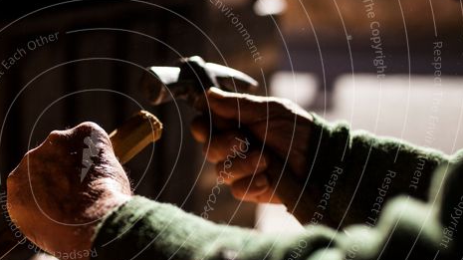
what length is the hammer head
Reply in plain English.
The object referred to as the hammer head is roughly 115 mm long.
